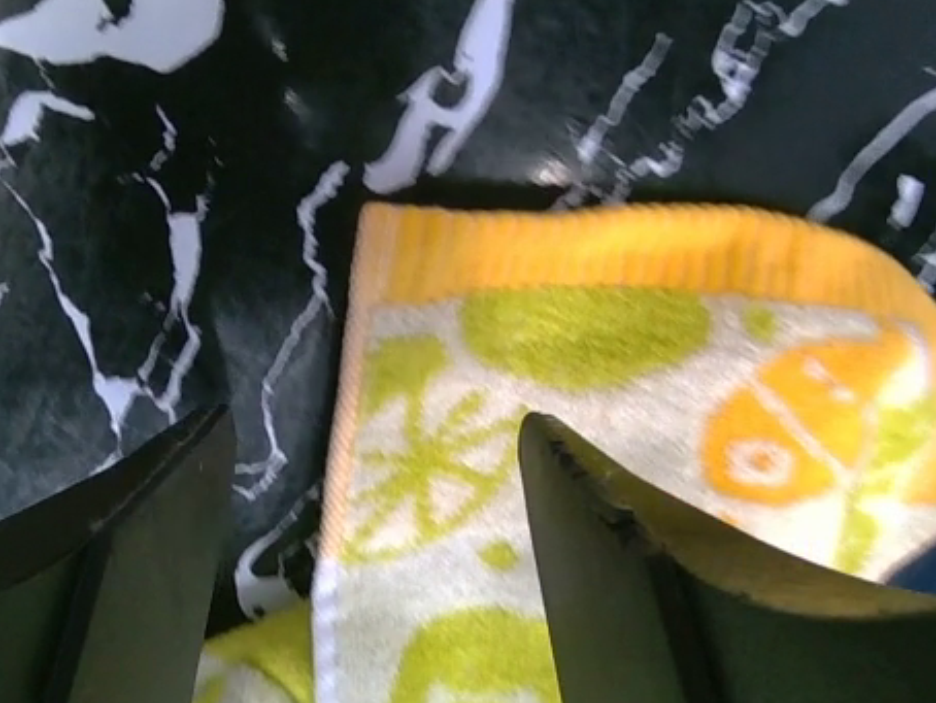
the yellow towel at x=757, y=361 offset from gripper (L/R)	8 cm right
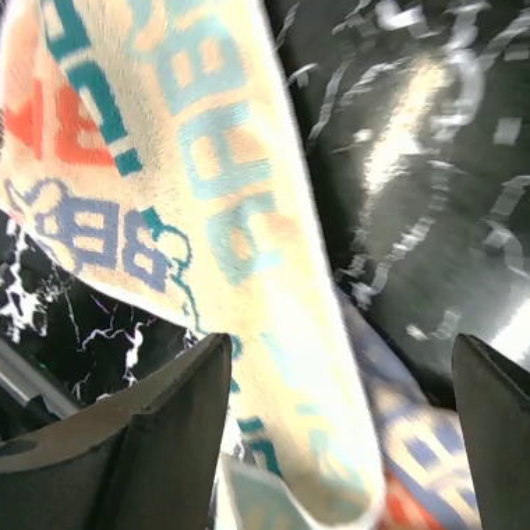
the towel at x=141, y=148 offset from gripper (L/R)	9 cm left
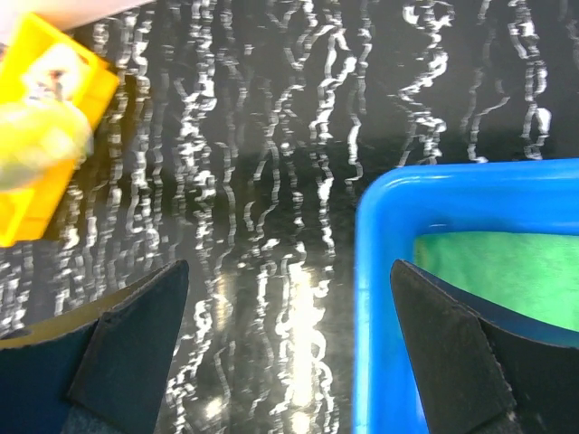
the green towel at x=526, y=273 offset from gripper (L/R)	23 cm right
